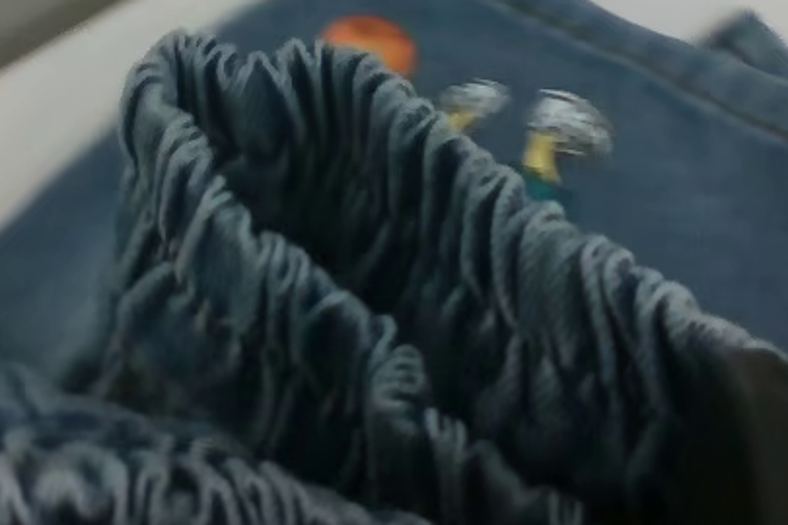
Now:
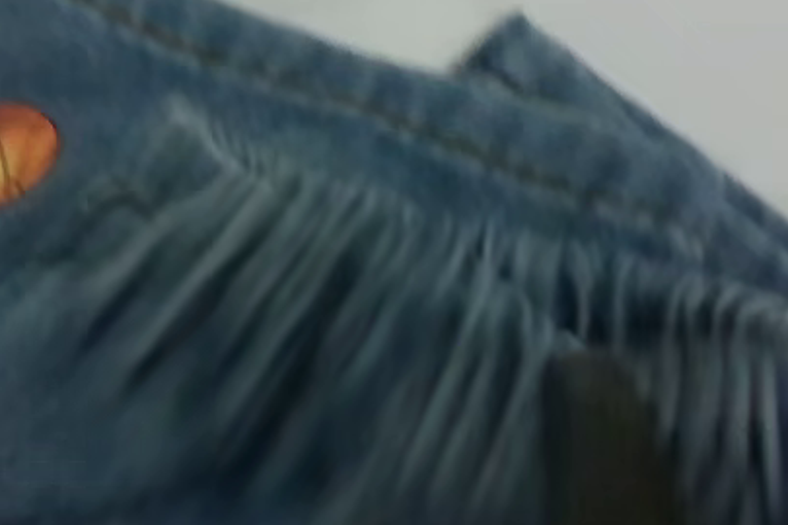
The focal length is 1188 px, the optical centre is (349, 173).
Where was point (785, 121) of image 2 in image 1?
out of view
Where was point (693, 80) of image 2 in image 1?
out of view
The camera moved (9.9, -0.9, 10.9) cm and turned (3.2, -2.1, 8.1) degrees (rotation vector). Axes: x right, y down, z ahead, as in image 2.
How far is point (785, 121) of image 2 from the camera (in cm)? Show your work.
Same point in image 1: out of view, so can't triangulate
Estimated depth ≈ 29.0 cm
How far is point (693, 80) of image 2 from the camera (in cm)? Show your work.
Same point in image 1: out of view, so can't triangulate
Estimated depth ≈ 29.6 cm
